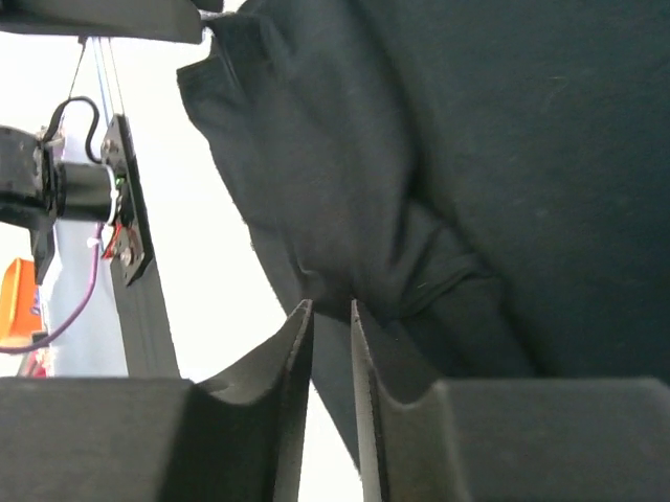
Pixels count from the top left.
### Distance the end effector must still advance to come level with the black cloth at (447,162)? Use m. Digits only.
0.060

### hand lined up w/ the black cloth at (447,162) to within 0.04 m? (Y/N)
N

